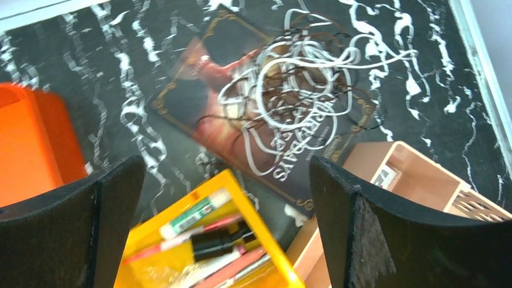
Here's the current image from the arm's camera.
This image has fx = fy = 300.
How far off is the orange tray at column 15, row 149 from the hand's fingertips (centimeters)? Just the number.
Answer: 30.0
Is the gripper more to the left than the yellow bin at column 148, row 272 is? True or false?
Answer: False
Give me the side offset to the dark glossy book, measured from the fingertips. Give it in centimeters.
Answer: left: 1.3
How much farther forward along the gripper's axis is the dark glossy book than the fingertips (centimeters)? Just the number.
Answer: 12.4
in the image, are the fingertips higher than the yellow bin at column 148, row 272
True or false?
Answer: True
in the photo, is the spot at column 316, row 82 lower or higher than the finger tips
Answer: Higher
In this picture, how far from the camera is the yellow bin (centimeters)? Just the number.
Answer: 31.3
